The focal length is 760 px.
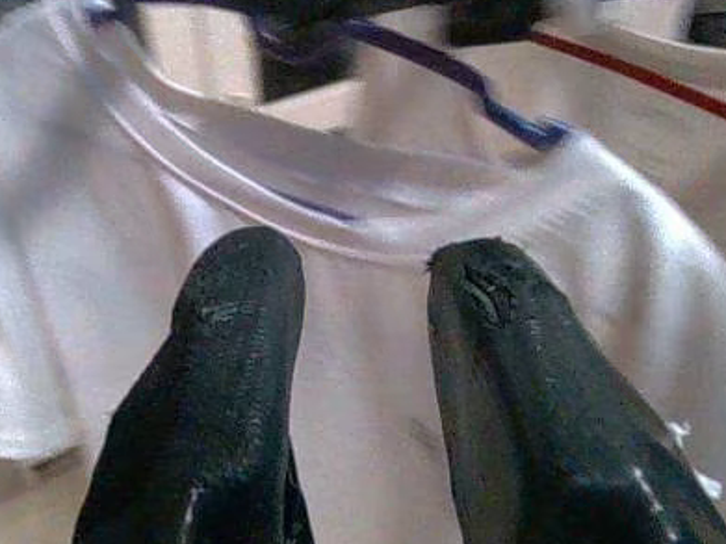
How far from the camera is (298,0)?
0.713ft

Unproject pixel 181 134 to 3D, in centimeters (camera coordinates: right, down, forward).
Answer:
(-7.8, -5.8, 31.5)

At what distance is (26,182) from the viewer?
1.132 feet

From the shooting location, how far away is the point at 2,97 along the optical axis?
325 millimetres

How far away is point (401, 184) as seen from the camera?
283mm

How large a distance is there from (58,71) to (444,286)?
0.282 meters

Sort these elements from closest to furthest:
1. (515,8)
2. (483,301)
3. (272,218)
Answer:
1. (483,301)
2. (515,8)
3. (272,218)

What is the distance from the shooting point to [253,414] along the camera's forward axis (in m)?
0.066

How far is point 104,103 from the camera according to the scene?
319 millimetres

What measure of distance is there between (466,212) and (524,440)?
211mm

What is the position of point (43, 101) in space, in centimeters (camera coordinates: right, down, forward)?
(-14.3, -7.6, 32.4)

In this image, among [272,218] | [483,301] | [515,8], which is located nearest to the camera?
[483,301]

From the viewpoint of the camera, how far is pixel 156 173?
0.327 m

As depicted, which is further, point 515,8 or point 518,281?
point 515,8

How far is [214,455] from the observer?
62 mm

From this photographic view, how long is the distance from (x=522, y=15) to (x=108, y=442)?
0.574 ft

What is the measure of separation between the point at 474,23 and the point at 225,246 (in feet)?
0.482

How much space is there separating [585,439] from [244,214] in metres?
0.257

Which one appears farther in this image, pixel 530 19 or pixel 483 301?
pixel 530 19

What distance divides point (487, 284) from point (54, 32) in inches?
11.31

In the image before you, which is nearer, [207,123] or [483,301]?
[483,301]

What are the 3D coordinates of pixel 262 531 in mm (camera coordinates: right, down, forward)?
(-9, 22, 66)

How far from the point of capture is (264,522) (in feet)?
0.216
